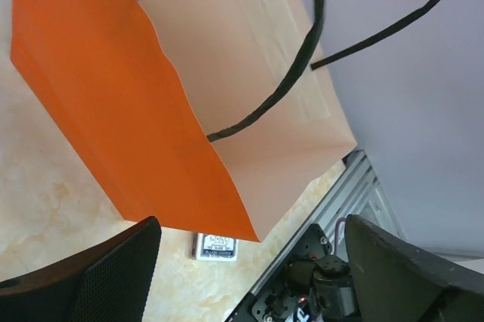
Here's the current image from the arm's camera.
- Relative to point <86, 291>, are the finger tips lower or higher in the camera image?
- higher
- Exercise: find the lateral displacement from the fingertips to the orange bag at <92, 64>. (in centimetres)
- 10.6 centimetres to the left
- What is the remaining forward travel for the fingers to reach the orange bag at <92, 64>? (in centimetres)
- 11.5 centimetres
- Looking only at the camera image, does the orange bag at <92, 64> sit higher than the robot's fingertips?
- yes
